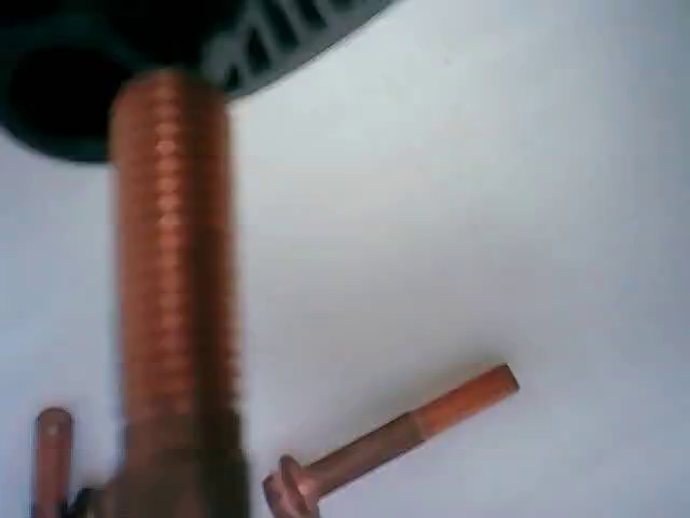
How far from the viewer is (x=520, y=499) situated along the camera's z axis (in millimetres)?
185

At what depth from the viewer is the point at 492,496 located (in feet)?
0.61

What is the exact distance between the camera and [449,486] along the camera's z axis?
187 mm

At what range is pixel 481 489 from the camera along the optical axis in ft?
0.61

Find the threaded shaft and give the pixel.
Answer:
(174, 248)

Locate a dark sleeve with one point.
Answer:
[54,103]

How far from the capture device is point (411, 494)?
18.7 centimetres

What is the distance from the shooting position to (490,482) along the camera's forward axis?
7.38 inches
